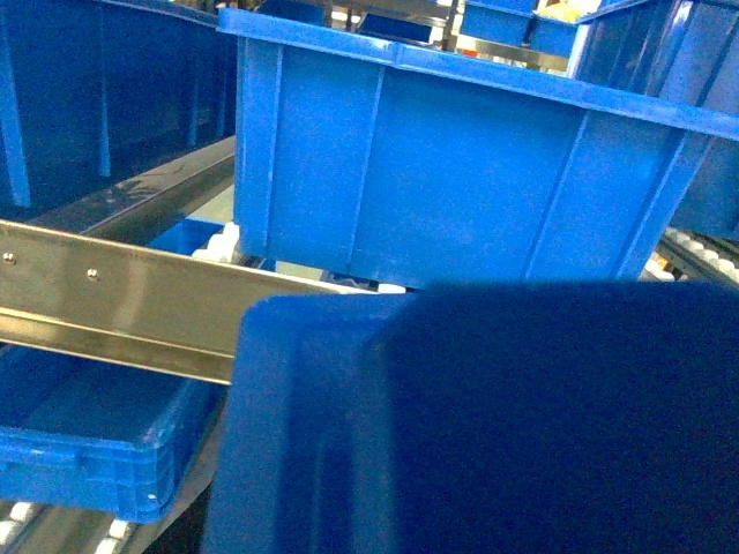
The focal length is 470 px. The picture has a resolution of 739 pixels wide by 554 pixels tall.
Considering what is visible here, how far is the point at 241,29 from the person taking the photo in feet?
0.932

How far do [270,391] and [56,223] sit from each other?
0.303 metres

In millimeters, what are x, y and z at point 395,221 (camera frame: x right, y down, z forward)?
(11, -49, 337)

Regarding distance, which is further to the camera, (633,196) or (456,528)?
(633,196)

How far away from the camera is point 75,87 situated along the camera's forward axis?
336mm

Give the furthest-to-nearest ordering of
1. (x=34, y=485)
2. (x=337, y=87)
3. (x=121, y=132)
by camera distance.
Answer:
(x=34, y=485)
(x=121, y=132)
(x=337, y=87)

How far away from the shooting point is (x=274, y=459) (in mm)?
71

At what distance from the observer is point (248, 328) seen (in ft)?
0.326

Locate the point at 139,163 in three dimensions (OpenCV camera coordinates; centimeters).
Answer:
(-23.0, -12.0, 44.4)

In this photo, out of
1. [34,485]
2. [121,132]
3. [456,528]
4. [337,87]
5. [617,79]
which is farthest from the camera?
[617,79]

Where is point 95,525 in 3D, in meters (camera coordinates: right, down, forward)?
(-0.421, 0.351, 0.687)

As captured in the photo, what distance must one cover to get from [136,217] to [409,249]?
20.5cm

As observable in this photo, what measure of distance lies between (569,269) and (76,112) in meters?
0.382

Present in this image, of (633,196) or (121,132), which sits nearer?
(633,196)

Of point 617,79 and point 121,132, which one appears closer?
point 121,132

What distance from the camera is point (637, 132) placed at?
29.9 cm

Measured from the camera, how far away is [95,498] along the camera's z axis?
0.659 m

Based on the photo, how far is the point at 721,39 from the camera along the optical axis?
2.046ft

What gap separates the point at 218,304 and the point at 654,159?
30.1 centimetres

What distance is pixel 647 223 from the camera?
1.076 ft

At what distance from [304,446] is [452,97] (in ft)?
0.892

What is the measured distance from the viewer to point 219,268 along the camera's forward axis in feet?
0.911

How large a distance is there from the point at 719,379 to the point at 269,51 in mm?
310
